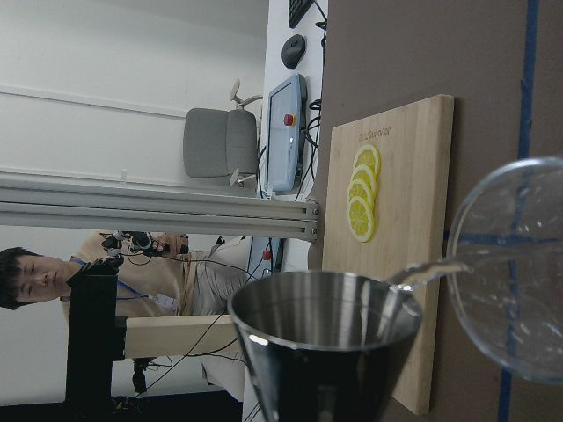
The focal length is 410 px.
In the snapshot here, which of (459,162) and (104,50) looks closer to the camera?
(459,162)

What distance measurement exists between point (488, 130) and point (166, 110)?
236.9 cm

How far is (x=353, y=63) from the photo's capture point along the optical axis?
2.013 ft

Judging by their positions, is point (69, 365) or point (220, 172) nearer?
point (69, 365)

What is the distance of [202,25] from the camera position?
2588 mm

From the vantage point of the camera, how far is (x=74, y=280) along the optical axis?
113.2cm

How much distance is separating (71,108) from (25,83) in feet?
0.853

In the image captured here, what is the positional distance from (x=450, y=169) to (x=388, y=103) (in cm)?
14.9

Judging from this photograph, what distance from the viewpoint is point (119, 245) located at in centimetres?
122.3

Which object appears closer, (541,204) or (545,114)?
(541,204)

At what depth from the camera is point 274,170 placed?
114.7 centimetres

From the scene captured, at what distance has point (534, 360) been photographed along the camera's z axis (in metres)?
0.121

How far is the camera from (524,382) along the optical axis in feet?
1.068

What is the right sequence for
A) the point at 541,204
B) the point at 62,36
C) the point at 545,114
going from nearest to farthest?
the point at 541,204 → the point at 545,114 → the point at 62,36

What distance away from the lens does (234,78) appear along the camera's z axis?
2.659 meters

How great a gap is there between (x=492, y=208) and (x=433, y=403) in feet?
1.156

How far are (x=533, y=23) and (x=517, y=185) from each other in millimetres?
286

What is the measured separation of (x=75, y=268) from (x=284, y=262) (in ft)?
3.398

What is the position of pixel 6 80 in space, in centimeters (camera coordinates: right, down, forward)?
(-149.9, -72.4, 221.4)

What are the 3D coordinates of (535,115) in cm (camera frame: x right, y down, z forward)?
(20.5, -7.9, 33.0)

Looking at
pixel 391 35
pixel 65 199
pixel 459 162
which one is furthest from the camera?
pixel 65 199

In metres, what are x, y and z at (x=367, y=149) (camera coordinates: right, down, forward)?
(0.110, -0.083, 0.526)

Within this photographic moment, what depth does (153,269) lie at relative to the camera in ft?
5.524
